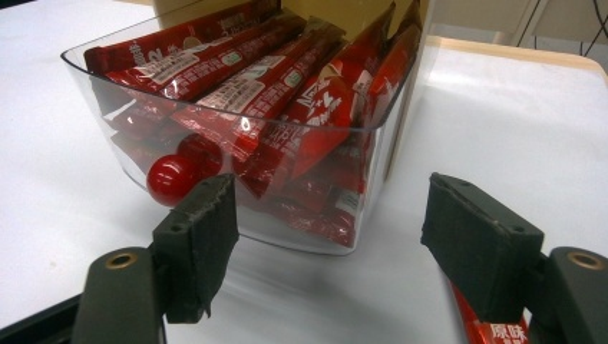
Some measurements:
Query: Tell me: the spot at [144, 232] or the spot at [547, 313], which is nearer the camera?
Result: the spot at [547, 313]
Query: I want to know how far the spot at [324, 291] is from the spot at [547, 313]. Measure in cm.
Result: about 8.6cm
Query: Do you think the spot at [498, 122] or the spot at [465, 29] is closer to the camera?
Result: the spot at [498, 122]
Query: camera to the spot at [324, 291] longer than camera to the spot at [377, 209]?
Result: no
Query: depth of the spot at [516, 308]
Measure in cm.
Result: about 6.9cm
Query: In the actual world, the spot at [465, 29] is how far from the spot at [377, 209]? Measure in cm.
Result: about 151.7cm
